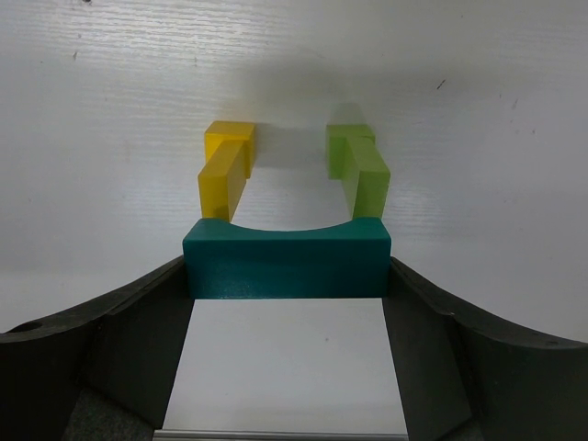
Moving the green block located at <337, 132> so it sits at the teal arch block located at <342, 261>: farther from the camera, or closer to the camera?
closer
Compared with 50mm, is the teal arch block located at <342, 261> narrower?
yes
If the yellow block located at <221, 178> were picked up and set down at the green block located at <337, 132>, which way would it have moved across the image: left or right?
right
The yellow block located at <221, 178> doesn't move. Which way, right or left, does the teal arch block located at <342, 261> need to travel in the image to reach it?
left
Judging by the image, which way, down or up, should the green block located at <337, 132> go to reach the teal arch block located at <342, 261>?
down
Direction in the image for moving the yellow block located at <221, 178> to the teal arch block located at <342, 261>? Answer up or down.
down
